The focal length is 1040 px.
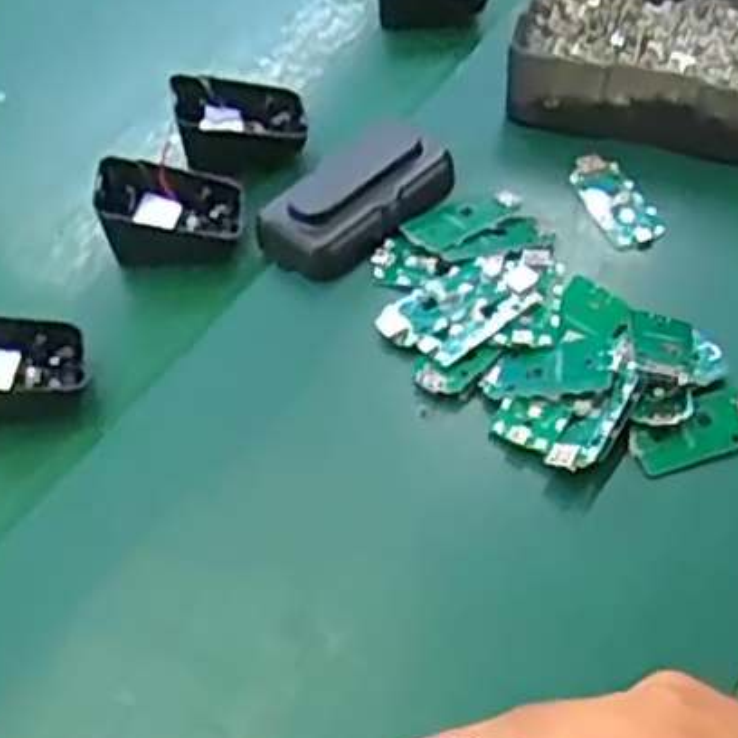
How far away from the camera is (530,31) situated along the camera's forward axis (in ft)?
2.053

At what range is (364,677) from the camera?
0.418 m

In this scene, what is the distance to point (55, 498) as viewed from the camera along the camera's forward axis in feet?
1.602

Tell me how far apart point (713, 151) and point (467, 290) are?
182 millimetres

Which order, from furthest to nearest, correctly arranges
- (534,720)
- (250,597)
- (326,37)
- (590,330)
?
(326,37), (590,330), (250,597), (534,720)

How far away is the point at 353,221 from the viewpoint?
0.548 metres

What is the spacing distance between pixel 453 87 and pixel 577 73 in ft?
0.254

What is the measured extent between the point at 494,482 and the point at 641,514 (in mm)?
69

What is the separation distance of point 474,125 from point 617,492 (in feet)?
0.819

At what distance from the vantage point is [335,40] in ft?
2.254

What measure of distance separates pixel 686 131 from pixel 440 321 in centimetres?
19.4

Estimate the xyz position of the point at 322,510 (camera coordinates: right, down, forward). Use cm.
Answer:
(-1.9, 6.4, 46.3)

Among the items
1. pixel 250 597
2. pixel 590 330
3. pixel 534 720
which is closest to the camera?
pixel 534 720

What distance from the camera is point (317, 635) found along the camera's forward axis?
0.425 m

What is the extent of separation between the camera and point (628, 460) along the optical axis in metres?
0.466

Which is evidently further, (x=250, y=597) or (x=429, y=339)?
(x=429, y=339)

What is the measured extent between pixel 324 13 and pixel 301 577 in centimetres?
40.0

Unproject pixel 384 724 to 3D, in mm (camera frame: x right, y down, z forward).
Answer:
(6, 144, 407)

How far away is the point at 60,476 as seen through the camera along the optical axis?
49.6 cm

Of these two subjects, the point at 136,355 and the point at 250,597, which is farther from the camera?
the point at 136,355

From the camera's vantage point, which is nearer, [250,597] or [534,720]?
[534,720]

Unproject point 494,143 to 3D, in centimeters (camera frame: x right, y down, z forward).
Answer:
(7.3, -12.3, 61.4)

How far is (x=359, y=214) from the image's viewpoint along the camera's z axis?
55.0cm
